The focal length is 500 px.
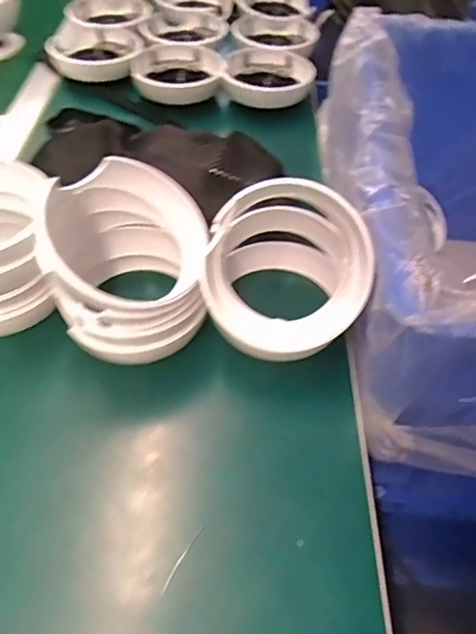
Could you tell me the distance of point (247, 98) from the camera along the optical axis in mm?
635

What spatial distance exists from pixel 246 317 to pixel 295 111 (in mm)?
387

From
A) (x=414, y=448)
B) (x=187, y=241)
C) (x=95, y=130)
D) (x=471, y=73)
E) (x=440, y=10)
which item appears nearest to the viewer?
(x=414, y=448)

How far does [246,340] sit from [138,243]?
14.6 centimetres

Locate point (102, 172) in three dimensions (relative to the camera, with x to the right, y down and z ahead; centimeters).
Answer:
(-9.9, -10.5, 36.6)

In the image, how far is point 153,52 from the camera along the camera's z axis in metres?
0.668

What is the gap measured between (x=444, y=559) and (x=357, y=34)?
2.143 ft

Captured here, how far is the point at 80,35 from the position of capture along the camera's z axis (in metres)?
0.718

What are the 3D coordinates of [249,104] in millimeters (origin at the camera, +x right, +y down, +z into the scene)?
(15, -272, 641)

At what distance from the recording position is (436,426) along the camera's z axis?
1.177 ft

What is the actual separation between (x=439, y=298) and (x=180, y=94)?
18.46 inches

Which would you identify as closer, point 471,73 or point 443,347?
point 443,347

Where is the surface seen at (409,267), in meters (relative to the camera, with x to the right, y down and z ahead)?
(0.098, -0.029, 0.289)

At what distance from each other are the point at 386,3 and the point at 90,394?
124.4cm

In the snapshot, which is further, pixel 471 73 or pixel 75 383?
pixel 471 73

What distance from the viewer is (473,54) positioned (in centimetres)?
57.2

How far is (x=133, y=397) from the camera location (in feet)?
1.364

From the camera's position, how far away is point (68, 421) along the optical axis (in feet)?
1.342

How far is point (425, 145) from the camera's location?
761 millimetres

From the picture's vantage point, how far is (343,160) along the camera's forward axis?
0.395 metres

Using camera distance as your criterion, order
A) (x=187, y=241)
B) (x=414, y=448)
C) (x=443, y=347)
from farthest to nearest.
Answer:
(x=187, y=241)
(x=414, y=448)
(x=443, y=347)

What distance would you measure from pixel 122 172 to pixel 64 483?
0.804ft

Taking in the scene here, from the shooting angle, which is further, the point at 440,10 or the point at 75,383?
the point at 440,10
